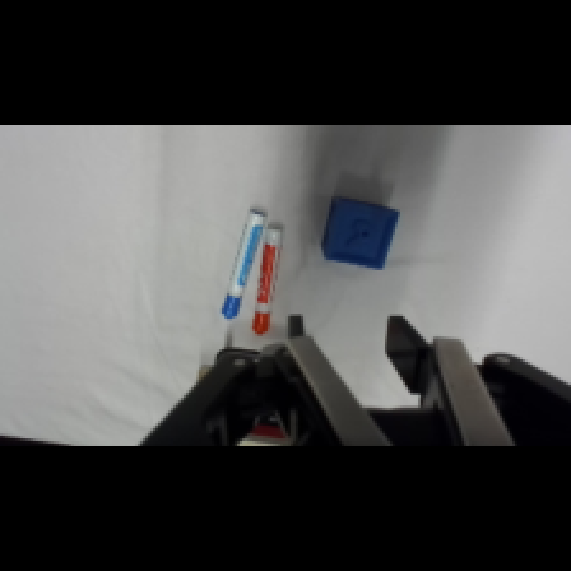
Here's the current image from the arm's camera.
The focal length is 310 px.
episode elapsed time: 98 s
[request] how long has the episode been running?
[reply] 98 s
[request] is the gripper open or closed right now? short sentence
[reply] The gripper is open.
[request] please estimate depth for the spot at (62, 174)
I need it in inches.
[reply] Approximately 12.5 inches
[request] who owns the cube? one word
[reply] Unknown
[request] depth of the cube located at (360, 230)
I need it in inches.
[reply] Approximately 10.6 inches
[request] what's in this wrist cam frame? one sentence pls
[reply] Two markers, one blue and one red, lie next to a blue cube on a white surface, with the gripper jaws at the bottom.
